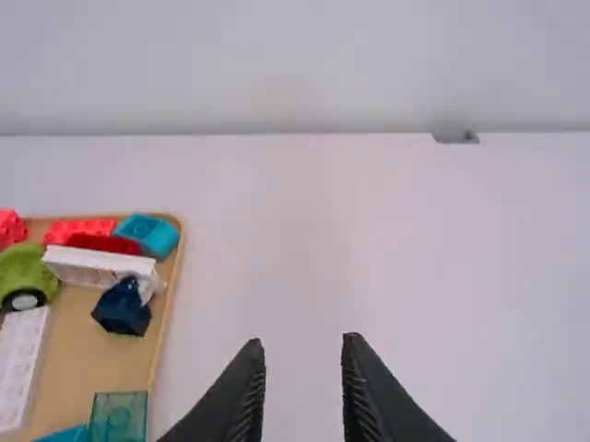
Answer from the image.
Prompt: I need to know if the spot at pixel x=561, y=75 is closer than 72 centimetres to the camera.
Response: Yes.

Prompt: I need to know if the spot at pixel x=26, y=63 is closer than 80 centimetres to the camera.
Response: Yes.

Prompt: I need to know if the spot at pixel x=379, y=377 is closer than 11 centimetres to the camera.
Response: Yes.

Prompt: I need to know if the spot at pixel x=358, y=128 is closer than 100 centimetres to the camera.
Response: Yes.

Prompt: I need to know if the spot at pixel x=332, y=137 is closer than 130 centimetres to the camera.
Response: Yes.

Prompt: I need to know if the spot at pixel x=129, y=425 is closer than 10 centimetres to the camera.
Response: No.

